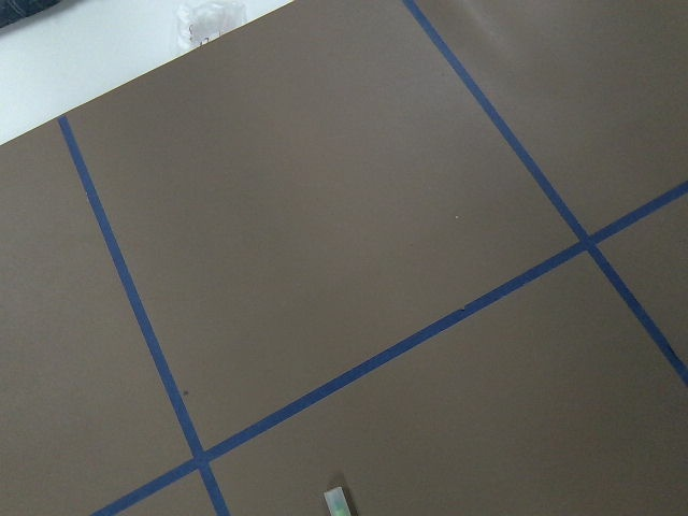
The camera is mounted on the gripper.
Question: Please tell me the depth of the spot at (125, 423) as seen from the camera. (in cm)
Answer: About 45.5 cm

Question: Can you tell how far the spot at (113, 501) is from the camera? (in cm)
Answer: About 43.7 cm

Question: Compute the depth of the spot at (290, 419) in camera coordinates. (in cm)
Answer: About 44.5 cm

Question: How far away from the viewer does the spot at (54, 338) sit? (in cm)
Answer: About 48.3 cm

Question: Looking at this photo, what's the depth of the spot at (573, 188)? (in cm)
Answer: About 48.7 cm

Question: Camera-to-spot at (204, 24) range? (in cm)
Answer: About 69.4 cm

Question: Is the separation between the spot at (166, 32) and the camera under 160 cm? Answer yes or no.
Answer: Yes

